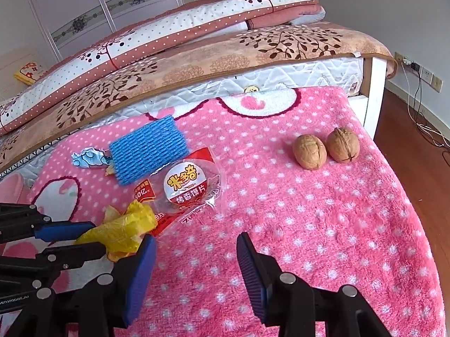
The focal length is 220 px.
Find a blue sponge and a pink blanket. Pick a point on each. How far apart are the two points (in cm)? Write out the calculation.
Blue sponge: pixel (155, 145), depth ≈ 24.6 cm
Pink blanket: pixel (338, 224), depth ≈ 14.7 cm
Offset across the image ≈ 18.1 cm
Depth offset = 24.6 − 14.7 = 9.9 cm
Straight-line distance = √(offset across the image² + depth offset²) = √(18.1² + 9.9²) = 20.6 cm
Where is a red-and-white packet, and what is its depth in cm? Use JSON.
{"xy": [192, 183], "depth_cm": 19.6}
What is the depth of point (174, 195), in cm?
19.4
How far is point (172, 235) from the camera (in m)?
0.187
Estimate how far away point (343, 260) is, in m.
0.126
